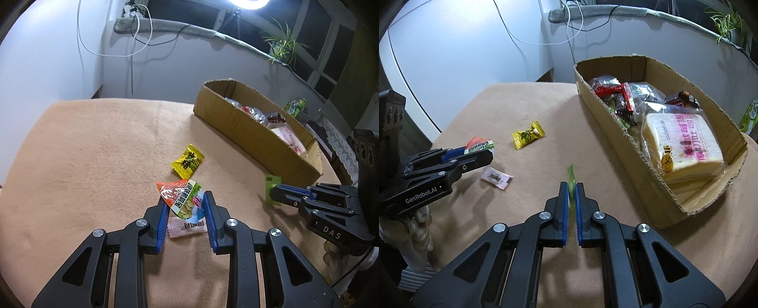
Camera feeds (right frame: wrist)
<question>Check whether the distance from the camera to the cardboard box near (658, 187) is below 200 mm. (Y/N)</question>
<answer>Y</answer>
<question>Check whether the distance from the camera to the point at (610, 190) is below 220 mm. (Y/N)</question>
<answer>Y</answer>
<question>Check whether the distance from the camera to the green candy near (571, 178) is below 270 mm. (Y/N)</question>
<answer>Y</answer>
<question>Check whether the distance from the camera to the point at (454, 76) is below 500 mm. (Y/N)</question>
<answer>Y</answer>
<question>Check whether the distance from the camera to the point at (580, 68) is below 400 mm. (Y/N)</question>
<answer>Y</answer>
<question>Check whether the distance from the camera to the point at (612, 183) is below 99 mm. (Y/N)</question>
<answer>N</answer>
